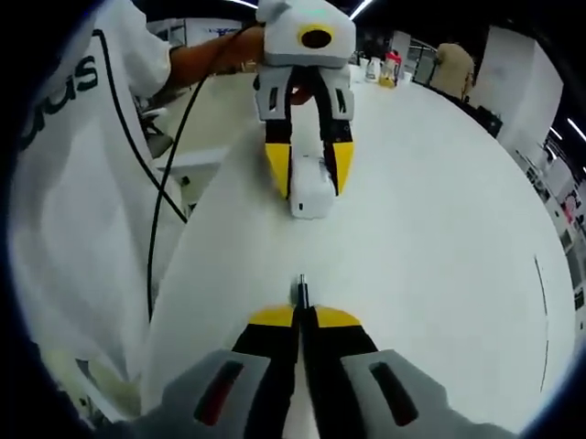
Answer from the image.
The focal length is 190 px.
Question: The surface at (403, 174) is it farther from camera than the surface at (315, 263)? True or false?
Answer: true

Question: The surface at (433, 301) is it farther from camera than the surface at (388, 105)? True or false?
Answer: false

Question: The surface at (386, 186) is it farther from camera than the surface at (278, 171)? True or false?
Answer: true

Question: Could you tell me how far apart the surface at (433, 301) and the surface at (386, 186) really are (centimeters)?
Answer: 14.1 centimeters

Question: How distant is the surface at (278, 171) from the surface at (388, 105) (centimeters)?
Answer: 48.9 centimeters

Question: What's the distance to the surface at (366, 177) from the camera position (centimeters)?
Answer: 22.0 centimeters

